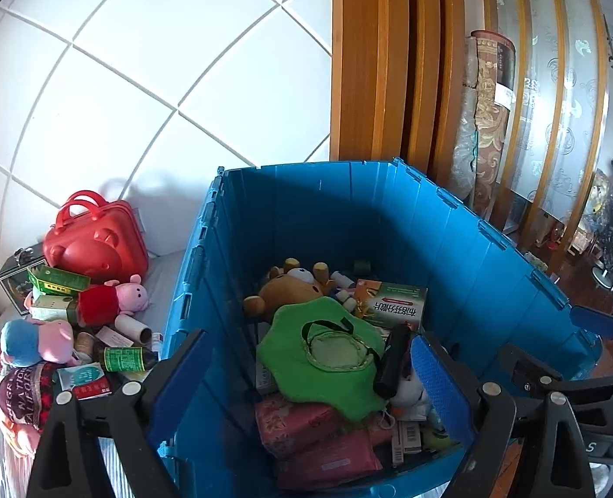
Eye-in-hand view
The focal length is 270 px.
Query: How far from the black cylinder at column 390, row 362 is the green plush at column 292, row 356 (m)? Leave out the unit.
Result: 0.150
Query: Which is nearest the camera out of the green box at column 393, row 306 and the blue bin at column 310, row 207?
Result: green box
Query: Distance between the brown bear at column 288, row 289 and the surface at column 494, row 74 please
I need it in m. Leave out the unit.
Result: 1.127
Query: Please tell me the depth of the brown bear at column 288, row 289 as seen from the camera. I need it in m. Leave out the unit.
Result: 0.441
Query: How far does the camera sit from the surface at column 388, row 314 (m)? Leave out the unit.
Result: 0.470
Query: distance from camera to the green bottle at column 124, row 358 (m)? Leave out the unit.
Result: 0.400
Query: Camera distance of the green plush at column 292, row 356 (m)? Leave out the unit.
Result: 0.335
